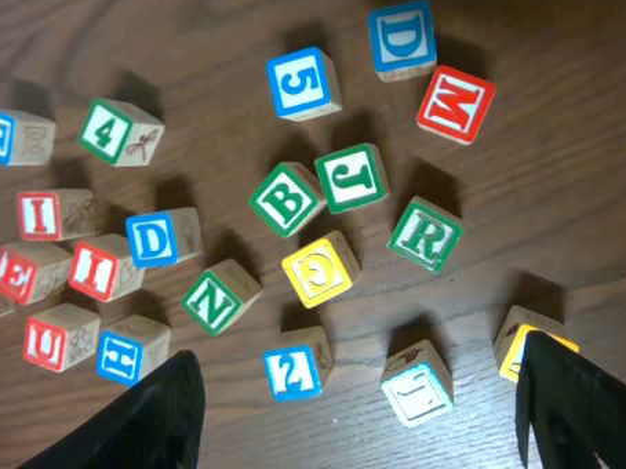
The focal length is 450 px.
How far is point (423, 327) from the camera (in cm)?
26.3
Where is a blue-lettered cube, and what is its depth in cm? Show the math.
Pixel: (400, 22)
Endpoints: (371, 46), (433, 35)
Span in pixels = √((433 - 371)² + (46 - 35)²) = 63 px
Real span ≈ 3.1 cm
Distance = focal length · real span / span in pixels = 450 · 3.1 / 63 = 22.1 cm
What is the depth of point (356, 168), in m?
0.23
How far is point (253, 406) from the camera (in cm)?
29.2
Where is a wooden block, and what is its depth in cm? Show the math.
Pixel: (106, 275)
Endpoints: (97, 238), (112, 300)
Span in pixels = √((112 - 97)² + (300 - 238)²) = 64 px
Real span ≈ 3.9 cm
Distance = focal length · real span / span in pixels = 450 · 3.9 / 64 = 27.4 cm
